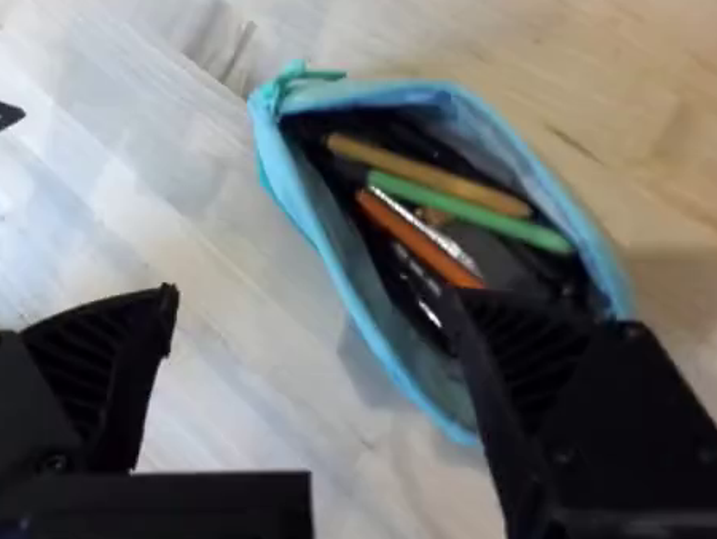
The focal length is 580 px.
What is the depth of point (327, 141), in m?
0.324
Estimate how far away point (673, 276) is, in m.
0.300
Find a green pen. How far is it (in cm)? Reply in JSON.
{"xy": [509, 227], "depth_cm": 29.9}
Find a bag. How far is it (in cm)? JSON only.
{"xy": [356, 278], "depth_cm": 27.7}
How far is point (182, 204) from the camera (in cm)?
42.3
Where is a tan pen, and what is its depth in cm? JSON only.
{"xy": [346, 147], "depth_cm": 32.1}
